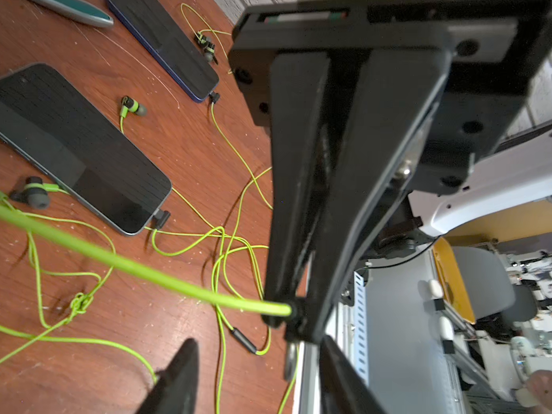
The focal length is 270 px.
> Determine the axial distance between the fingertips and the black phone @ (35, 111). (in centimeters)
The black phone @ (35, 111) is 15.5 cm ahead.
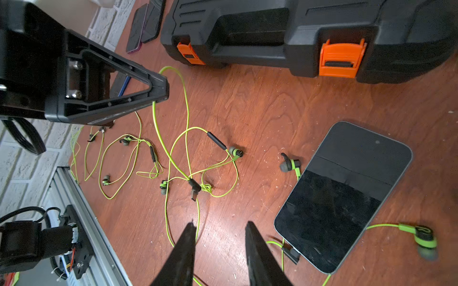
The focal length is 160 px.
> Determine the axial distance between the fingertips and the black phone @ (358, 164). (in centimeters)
The black phone @ (358, 164) is 8.1 cm ahead.
